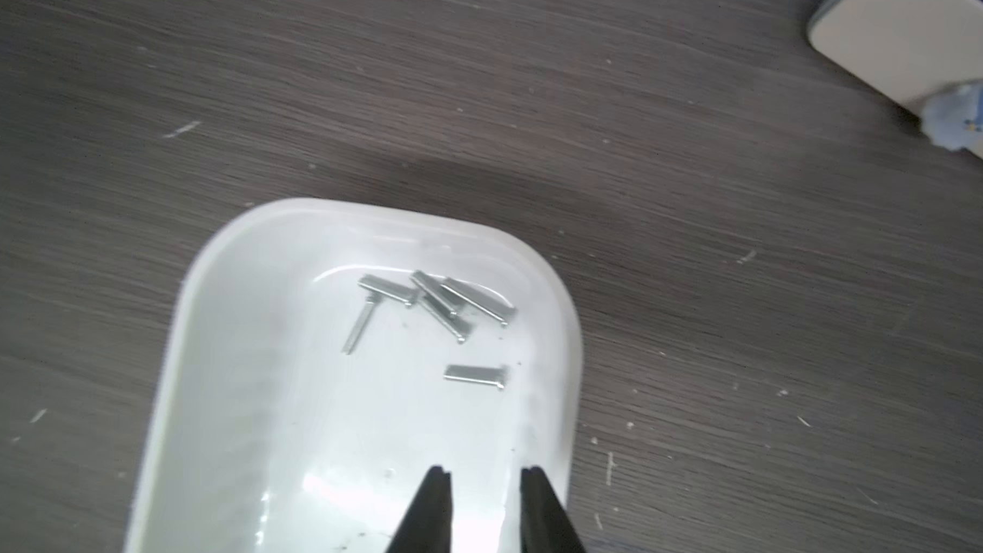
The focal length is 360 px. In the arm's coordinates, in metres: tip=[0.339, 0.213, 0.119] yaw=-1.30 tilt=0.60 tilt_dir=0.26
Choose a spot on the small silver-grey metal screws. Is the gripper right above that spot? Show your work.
Small silver-grey metal screws: pixel (438, 296)
Spot straight below the gripper: (495, 403)
Offset right in the picture ≈ -0.032 m
Offset up in the picture ≈ 0.053 m
Picture right, in the arm's axes = (cos(yaw), sin(yaw)) = (cos(-1.30), sin(-1.30)) = (0.267, -0.964)
Picture up, in the arm's axes = (-sin(yaw), cos(yaw)) = (0.964, 0.267)
Move = offset right * picture right + offset up * picture up = -0.032 * (0.267, -0.964) + 0.053 * (0.964, 0.267) = (0.043, 0.045) m
Goal = tip + move = (0.339, 0.213) + (0.043, 0.045) = (0.382, 0.258) m
Distance to move = sqrt(0.043^2 + 0.045^2) = 0.062 m
Lined up (within 0.02 m)? 0.062 >= 0.02, so no
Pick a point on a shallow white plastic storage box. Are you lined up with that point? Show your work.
Shallow white plastic storage box: pixel (263, 399)
Spot straight below the gripper: (495, 403)
Offset right in the picture ≈ -0.120 m
Offset up in the picture ≈ 0.003 m
Picture right, in the arm's axes = (cos(yaw), sin(yaw)) = (cos(-1.30), sin(-1.30)) = (0.267, -0.964)
Picture up, in the arm's axes = (-sin(yaw), cos(yaw)) = (0.964, 0.267)
Move = offset right * picture right + offset up * picture up = -0.120 * (0.267, -0.964) + 0.003 * (0.964, 0.267) = (-0.029, 0.116) m
Goal = tip + move = (0.339, 0.213) + (-0.029, 0.116) = (0.310, 0.329) m
Distance to move = sqrt((-0.029)^2 + 0.116^2) = 0.120 m
Lined up (within 0.02 m)? 0.120 >= 0.02, so no
